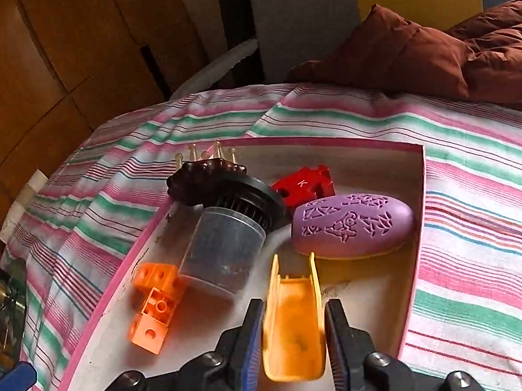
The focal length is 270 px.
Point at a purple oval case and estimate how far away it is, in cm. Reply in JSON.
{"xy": [352, 226], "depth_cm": 15.0}
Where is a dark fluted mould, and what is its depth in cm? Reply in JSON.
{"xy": [205, 179], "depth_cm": 17.4}
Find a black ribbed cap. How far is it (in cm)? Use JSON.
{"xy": [258, 195], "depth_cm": 16.0}
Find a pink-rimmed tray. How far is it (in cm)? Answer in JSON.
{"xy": [414, 262], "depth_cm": 12.6}
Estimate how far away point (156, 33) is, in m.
0.878
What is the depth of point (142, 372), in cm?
15.1
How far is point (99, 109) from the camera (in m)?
0.765
